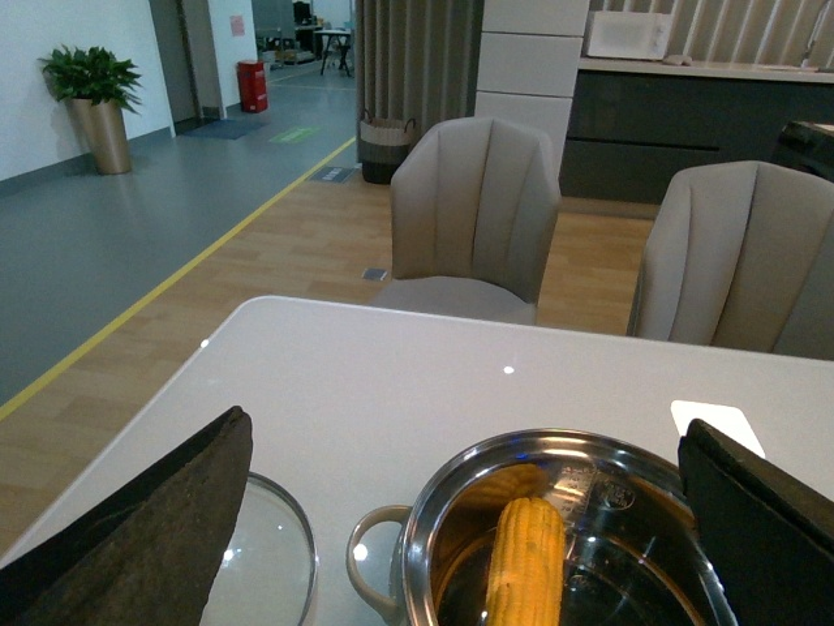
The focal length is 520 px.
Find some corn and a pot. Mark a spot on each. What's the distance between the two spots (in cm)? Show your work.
Corn: at (528, 553), depth ≈ 35.9 cm
Pot: at (639, 567), depth ≈ 38.4 cm
Difference across the image ≈ 9.1 cm
Depth difference = 38.4 - 35.9 = 2.5 cm
Distance = √(difference across the image² + depth difference²) = √(9.1² + 2.5²) = 9.4 cm
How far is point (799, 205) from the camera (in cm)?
108.9
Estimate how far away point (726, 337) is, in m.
1.200
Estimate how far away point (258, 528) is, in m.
0.490
